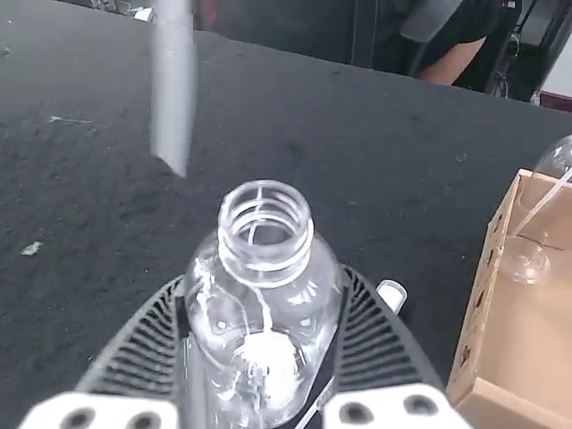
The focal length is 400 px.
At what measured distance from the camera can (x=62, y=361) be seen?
222mm

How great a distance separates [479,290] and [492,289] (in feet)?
0.09

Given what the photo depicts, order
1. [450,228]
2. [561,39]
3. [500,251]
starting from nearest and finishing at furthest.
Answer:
1. [500,251]
2. [450,228]
3. [561,39]

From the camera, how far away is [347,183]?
29.3 cm

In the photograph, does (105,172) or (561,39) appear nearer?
(105,172)

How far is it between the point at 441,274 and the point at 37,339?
23.8 cm

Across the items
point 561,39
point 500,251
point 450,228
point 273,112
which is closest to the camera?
point 500,251

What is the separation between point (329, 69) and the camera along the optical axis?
0.37 metres

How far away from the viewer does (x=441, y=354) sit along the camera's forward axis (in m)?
0.22

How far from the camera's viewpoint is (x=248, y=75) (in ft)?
1.23

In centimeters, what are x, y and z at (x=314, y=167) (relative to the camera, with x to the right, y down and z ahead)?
(2.5, -3.1, 30.3)

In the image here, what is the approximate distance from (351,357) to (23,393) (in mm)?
204

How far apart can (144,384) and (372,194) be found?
227mm

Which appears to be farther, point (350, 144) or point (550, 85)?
point (550, 85)

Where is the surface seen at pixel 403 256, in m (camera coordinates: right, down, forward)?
(0.077, 0.030, 0.256)

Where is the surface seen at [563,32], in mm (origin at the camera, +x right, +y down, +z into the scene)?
(638, -398, 911)

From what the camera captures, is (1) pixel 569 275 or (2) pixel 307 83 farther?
(2) pixel 307 83

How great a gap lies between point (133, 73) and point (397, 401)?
38.7cm

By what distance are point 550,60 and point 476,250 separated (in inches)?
36.96

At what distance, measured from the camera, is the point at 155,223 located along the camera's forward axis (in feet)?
0.91

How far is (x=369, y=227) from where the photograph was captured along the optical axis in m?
0.27

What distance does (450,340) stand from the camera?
223 millimetres

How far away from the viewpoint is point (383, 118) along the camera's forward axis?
332mm
